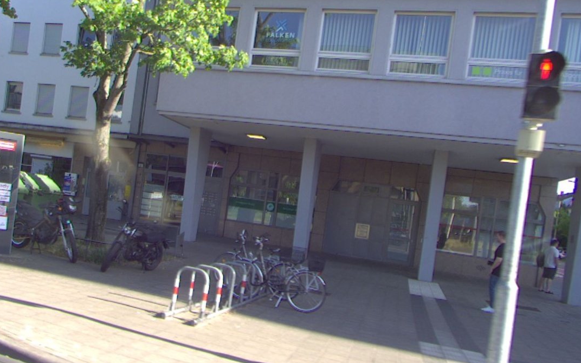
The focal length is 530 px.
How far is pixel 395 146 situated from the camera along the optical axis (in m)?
17.7

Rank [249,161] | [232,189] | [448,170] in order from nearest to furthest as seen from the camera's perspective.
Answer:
1. [448,170]
2. [249,161]
3. [232,189]

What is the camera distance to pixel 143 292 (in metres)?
8.31

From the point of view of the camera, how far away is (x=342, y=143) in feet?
60.4

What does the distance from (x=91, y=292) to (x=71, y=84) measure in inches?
811

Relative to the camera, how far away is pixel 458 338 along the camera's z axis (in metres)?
9.12

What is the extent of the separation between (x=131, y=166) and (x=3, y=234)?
1487 centimetres

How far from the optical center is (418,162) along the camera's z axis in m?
21.2

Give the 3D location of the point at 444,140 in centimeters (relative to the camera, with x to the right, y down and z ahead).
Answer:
(413, -107, 1535)

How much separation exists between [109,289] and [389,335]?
4502 millimetres

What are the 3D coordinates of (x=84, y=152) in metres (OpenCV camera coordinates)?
(-10.00, -1.37, 25.08)

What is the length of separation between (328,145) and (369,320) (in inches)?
413

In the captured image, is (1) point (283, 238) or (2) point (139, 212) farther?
(2) point (139, 212)

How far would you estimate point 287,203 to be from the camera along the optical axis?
2730 centimetres

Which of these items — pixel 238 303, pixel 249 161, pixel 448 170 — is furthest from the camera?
pixel 249 161

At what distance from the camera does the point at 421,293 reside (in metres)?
14.6

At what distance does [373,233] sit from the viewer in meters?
22.1

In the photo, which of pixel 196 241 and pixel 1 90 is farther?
pixel 1 90

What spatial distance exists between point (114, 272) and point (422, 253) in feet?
35.0

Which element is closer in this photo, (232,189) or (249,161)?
(249,161)

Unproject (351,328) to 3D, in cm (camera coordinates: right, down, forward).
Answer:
(95, 224, 855)

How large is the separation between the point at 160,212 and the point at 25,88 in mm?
9627

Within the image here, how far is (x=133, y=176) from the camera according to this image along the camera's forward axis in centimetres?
2433
